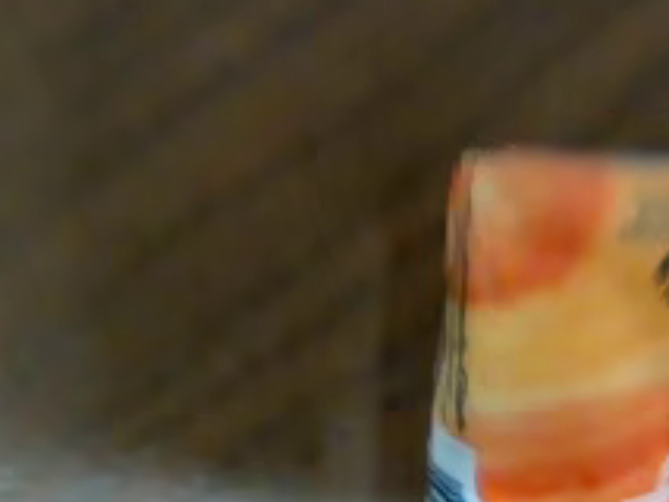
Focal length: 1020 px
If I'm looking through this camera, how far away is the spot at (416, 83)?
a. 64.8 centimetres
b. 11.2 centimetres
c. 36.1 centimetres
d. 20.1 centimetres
b

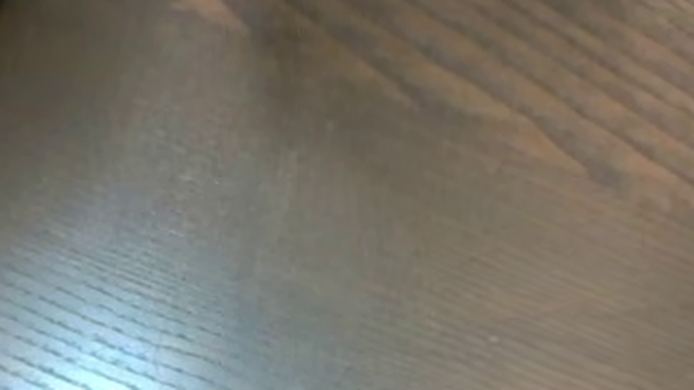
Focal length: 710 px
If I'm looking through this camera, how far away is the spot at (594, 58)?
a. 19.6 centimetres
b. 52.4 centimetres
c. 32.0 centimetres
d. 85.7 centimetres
c

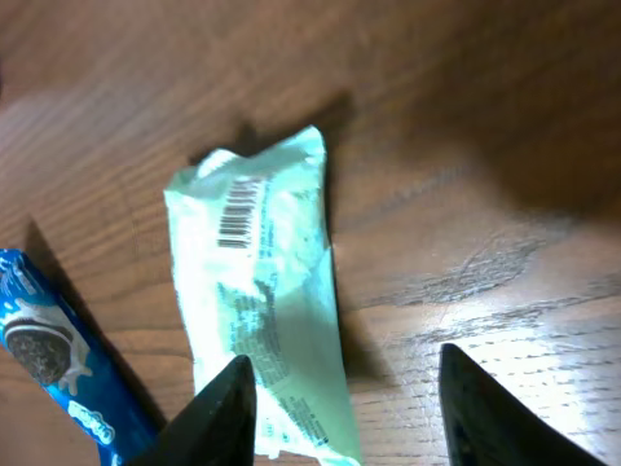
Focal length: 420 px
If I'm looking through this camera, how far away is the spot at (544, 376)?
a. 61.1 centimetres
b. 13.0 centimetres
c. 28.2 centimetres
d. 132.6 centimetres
b

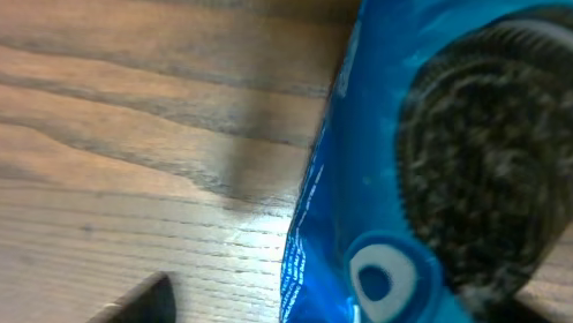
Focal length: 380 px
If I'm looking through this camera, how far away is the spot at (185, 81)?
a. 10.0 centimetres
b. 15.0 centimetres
a

